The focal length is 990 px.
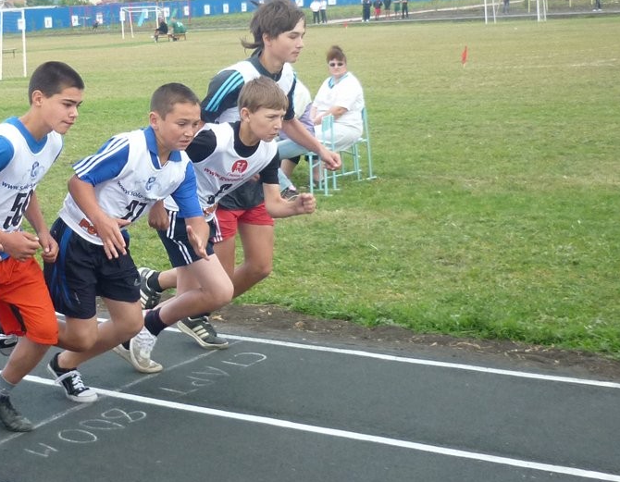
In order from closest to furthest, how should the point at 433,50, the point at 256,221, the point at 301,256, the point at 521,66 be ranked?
the point at 256,221 < the point at 301,256 < the point at 521,66 < the point at 433,50

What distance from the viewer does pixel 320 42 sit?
46.1 meters

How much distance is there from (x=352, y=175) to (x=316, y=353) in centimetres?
681

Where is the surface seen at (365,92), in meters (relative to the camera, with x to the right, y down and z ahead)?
(1.29, -3.49, 23.41)

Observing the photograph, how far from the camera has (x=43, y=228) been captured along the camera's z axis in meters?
5.65

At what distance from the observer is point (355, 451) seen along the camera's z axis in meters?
5.41

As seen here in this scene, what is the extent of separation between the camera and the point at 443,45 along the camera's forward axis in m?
38.3

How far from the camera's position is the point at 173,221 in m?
6.35

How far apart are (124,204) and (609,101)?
15532mm

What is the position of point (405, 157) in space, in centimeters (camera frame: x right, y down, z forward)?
(140, -123, 1470)

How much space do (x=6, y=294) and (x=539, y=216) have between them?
6.64 meters

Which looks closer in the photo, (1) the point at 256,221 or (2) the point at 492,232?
(1) the point at 256,221

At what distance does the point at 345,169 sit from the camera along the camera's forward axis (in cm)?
1402

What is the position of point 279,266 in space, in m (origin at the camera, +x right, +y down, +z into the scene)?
(-0.29, 0.24, 9.34)

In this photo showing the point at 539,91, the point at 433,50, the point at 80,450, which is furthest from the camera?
the point at 433,50

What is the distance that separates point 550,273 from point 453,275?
80 centimetres

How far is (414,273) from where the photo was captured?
890cm

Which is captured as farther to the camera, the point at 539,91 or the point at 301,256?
the point at 539,91

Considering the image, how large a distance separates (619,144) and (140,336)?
401 inches

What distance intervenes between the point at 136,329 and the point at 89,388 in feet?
2.16

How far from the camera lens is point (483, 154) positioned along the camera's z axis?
1465cm

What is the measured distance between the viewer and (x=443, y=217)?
1088 cm

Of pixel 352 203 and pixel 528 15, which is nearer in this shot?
pixel 352 203
